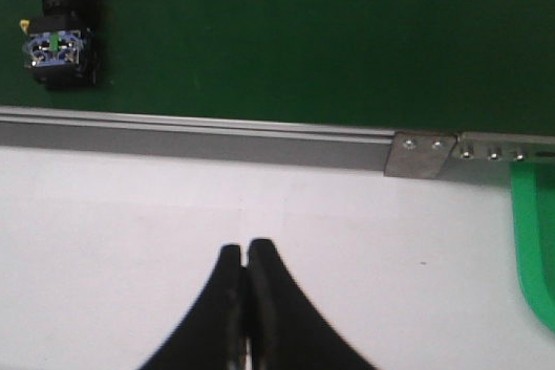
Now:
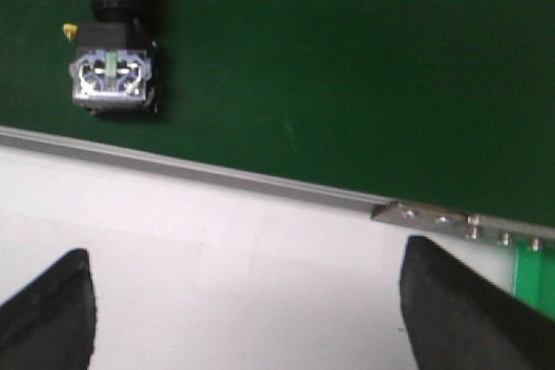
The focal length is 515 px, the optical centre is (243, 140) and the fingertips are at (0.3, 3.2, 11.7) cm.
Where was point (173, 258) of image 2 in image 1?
[216, 224]
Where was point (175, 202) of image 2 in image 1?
[213, 179]
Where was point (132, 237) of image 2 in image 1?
[180, 210]
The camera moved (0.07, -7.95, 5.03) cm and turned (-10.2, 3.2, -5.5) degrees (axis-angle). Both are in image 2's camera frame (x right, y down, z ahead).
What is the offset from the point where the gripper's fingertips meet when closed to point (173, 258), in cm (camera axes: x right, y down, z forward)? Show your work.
Match in image 1: (216, 224)
Lens distortion: small
Corrected for the turn = (216, 224) rotated by (10.2, -3.2, 5.5) degrees = (184, 128)
Parallax in y = 128 - 258 = -130 px
Pixels from centre = 128 - 140 = -12 px
Depth = (focal length × move down - pixels from centre × move ahead) / parallax = (515 × (-7.95) - (-12) × 5.03) / (-130) = (-4094.25 - (-60.36)) / (-130) = -4033.89 / (-130) = 31.0 cm
Right of the camera = (x - centre x) × depth / focal length = (173 - 243) × 31.0 / 515 = -4.2 cm
Down from the camera = (y - centre y) × depth / focal length = (258 - 140) × 31.0 / 515 = 7.1 cm
Offset = (right, down, depth) - fingertips = (-4.2, 7.1, 31.0) - (0.3, 3.2, 11.7) = (-4.5, 3.9, 19.3) cm
Between the fingers? no
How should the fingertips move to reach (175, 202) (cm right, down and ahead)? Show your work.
Match in image 1: (213, 179)
Lens distortion: small
Corrected for the turn = (213, 179) rotated by (10.2, -3.2, 5.5) degrees = (185, 83)
Parallax in y = 83 - 202 = -119 px
Pixels from centre = 83 - 140 = -57 px
Depth = (focal length × move down - pixels from centre × move ahead) / parallax = (515 × (-7.95) - (-57) × 5.03) / (-119) = (-4094.25 - (-286.71)) / (-119) = -3807.54 / (-119) = 32.0 cm
Right of the camera = (x - centre x) × depth / focal length = (175 - 243) × 32.0 / 515 = -4.2 cm
Down from the camera = (y - centre y) × depth / focal length = (202 - 140) × 32.0 / 515 = 3.9 cm
Offset = (right, down, depth) - fingertips = (-4.2, 3.9, 32.0) - (0.3, 3.2, 11.7) = (-4.5, 0.7, 20.3) cm
Between the fingers? no
